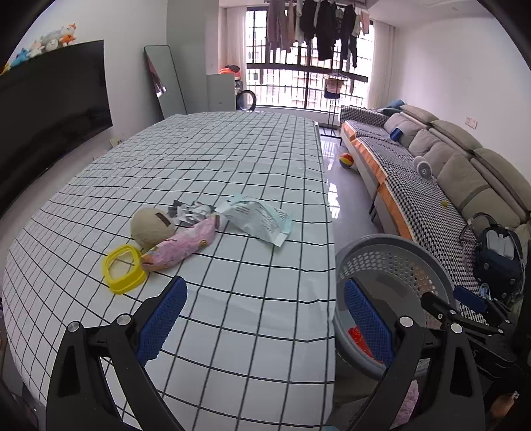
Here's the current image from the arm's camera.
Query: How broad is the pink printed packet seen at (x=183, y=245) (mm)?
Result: 35 millimetres
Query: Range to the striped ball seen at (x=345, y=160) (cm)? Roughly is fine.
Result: 210 centimetres
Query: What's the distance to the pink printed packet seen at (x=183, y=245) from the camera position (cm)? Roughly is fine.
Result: 25 centimetres
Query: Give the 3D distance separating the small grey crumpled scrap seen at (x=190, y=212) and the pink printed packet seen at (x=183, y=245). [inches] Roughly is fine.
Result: 3 inches
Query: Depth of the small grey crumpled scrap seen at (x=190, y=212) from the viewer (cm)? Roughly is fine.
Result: 31 centimetres
